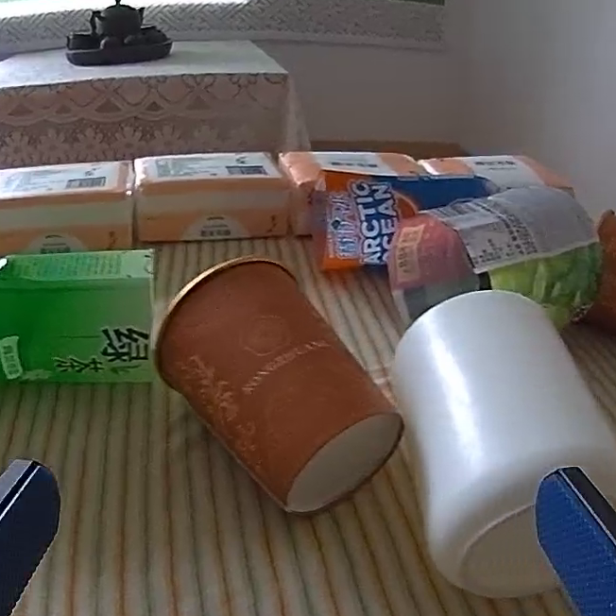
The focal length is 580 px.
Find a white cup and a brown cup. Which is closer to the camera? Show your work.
White cup: at (502, 435), depth ≈ 16.1 cm
Brown cup: at (278, 383), depth ≈ 19.6 cm
Depths: 16.1 < 19.6
Closer to the camera: white cup
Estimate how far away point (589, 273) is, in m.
0.284
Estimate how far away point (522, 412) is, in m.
0.165
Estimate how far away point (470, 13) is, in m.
1.696
